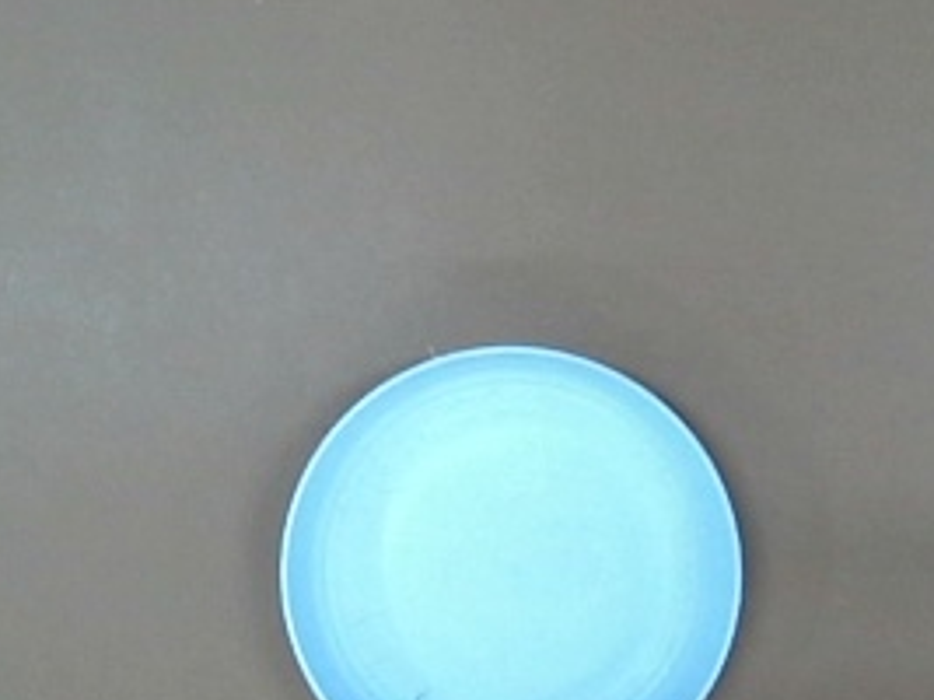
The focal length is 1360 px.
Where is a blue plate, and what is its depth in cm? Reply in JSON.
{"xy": [508, 579], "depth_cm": 60.5}
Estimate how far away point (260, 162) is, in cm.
58.9
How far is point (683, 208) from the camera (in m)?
0.597
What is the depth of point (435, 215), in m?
0.594
